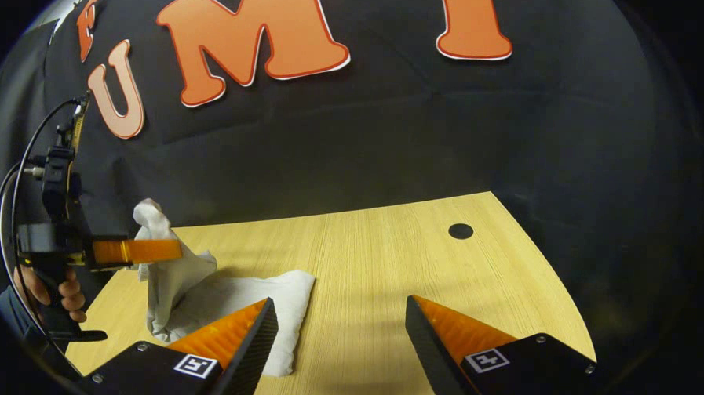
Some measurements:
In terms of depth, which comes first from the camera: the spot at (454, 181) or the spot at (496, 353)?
The spot at (496, 353)
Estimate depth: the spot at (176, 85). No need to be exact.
38 cm
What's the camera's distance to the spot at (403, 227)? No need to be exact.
53 cm
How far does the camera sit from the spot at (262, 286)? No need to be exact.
41 cm
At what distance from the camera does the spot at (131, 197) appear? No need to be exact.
61 cm
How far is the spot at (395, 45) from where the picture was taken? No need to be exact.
33 cm
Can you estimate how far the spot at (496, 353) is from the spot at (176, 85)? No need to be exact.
62 cm
